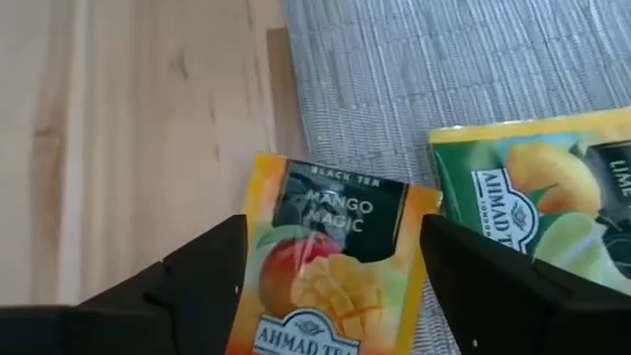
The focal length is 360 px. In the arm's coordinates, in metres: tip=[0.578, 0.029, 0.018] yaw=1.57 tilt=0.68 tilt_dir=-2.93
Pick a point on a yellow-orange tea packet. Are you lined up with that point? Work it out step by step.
Yellow-orange tea packet: at (328, 311)
Spot straight below the gripper: (344, 230)
Gap right in the picture ≈ -0.005 m
Gap up in the picture ≈ -0.024 m
Picture right, in the arm's axes = (cos(yaw), sin(yaw)) = (cos(1.57), sin(1.57)) = (0.001, 1.000)
Picture up, in the arm's axes = (-sin(yaw), cos(yaw)) = (-1.000, 0.001)
Move = gap right · picture right + gap up · picture up = -0.005 · (0.001, 1.000) + (-0.024) · (-1.000, 0.001) = (0.024, -0.005) m
Target = tip + move = (0.578, 0.029) + (0.024, -0.005) = (0.602, 0.024) m
Distance to move = √(0.024² + (-0.005)²) = 0.025 m
Lined up (within 0.02 m)? 0.025 ≥ 0.02, so no
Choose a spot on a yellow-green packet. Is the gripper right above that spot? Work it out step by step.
Yellow-green packet: at (549, 180)
Spot straight below the gripper: (344, 230)
Gap right in the picture ≈ 0.064 m
Gap up in the picture ≈ 0.015 m
Picture right, in the arm's axes = (cos(yaw), sin(yaw)) = (cos(1.57), sin(1.57)) = (0.001, 1.000)
Picture up, in the arm's axes = (-sin(yaw), cos(yaw)) = (-1.000, 0.001)
Move = gap right · picture right + gap up · picture up = 0.064 · (0.001, 1.000) + 0.015 · (-1.000, 0.001) = (-0.015, 0.064) m
Target = tip + move = (0.578, 0.029) + (-0.015, 0.064) = (0.563, 0.093) m
Distance to move = √((-0.015)² + 0.064²) = 0.066 m
Lined up (within 0.02 m)? 0.066 ≥ 0.02, so no
